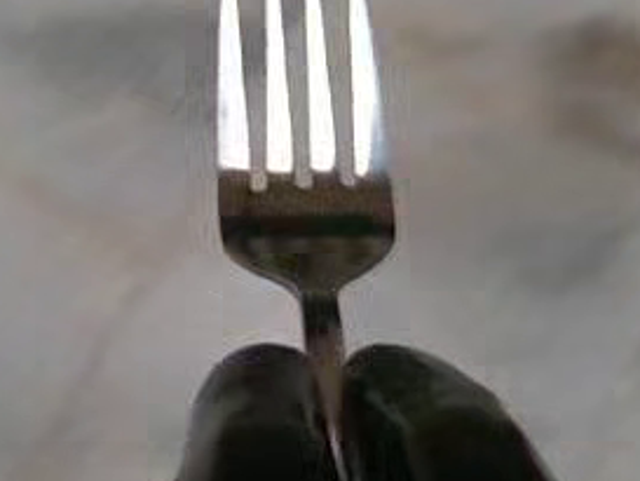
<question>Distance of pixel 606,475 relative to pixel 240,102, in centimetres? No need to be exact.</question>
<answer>61 cm.</answer>
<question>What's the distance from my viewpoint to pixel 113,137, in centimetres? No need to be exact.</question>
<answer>67 cm.</answer>
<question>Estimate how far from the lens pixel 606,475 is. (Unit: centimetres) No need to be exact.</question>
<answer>67 cm.</answer>
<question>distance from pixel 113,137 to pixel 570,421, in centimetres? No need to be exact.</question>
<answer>38 cm.</answer>
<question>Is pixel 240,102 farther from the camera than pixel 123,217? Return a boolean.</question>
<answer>False</answer>
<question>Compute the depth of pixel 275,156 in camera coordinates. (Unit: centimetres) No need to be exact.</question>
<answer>12 cm.</answer>
